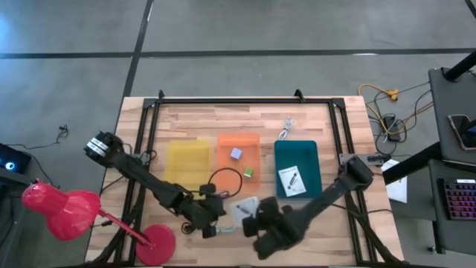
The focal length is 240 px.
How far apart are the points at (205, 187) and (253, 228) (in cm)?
22.1
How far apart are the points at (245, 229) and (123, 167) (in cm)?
41.3
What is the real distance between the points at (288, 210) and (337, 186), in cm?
24.1
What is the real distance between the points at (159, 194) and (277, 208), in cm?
37.3
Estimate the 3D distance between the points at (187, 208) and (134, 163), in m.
0.197
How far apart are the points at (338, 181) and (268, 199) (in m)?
0.240
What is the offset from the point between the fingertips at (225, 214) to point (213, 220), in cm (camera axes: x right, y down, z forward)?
-4.0, 0.1, -6.6
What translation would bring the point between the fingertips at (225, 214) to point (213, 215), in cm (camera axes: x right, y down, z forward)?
-3.9, -1.9, -7.3
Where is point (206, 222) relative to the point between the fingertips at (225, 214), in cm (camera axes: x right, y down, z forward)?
-6.1, 0.2, -8.2
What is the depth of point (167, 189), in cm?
70.6
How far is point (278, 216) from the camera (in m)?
0.752
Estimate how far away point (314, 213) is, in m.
0.625
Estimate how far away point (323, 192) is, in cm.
63.1
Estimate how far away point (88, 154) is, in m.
0.658
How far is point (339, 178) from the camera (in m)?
0.629
